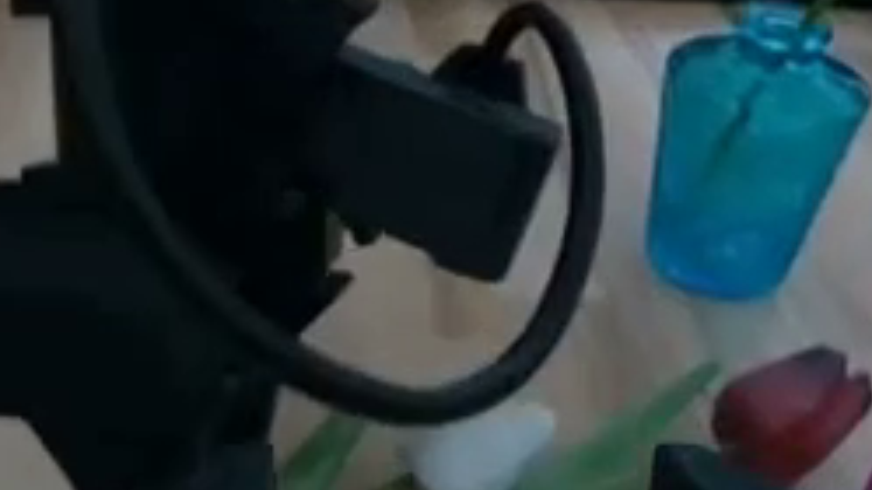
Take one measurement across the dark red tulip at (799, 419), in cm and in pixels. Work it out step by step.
Physical size: about 3.2 cm
Opposite edges: (750, 369), (831, 451)
Apparent size = sqrt((831 - 750)^2 + (451 - 369)^2) = 115 px
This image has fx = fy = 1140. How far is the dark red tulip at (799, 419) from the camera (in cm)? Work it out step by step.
Depth = focal length * physical size / apparent size = 1140 * 3.2 / 115 = 31.7 cm
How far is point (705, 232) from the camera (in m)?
0.407
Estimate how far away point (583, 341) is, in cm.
38.4
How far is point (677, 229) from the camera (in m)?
0.413
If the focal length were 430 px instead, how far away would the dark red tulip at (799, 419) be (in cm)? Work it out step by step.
Depth = focal length * physical size / apparent size = 430 * 3.2 / 115 = 12.0 cm
